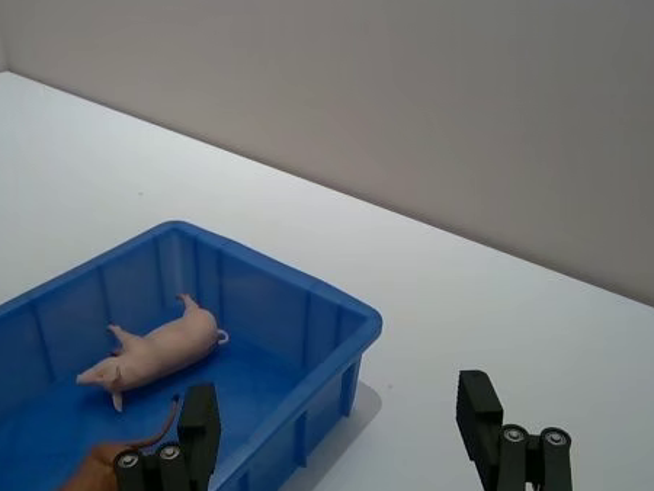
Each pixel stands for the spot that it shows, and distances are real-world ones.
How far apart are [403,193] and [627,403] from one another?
0.931 ft

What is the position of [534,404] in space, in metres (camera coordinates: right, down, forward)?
(0.139, 0.107, 0.383)

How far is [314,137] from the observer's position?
61.6cm

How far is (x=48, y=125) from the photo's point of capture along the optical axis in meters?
0.706

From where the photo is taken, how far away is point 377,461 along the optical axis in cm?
33.6

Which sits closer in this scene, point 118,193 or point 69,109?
point 118,193

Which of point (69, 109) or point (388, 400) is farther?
point (69, 109)

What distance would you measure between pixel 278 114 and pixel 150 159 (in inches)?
6.17

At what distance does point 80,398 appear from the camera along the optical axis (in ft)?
1.154

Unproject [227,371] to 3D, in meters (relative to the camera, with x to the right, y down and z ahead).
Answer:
(-0.067, 0.084, 0.383)

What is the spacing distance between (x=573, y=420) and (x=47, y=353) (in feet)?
1.103

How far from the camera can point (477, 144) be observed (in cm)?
52.0

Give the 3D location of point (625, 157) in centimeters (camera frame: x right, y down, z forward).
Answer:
(23.7, -7.0, 45.5)

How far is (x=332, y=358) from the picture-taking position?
30.5 centimetres

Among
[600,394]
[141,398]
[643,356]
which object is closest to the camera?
[141,398]

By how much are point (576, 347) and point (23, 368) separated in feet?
1.250

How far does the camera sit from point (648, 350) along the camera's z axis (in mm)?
435

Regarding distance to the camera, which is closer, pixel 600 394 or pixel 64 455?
pixel 64 455

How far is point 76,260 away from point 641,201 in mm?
474

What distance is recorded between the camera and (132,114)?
29.82 inches

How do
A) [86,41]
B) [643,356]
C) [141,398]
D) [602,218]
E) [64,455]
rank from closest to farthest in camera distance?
1. [64,455]
2. [141,398]
3. [643,356]
4. [602,218]
5. [86,41]

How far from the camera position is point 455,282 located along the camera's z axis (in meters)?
0.493

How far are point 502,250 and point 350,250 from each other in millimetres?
148
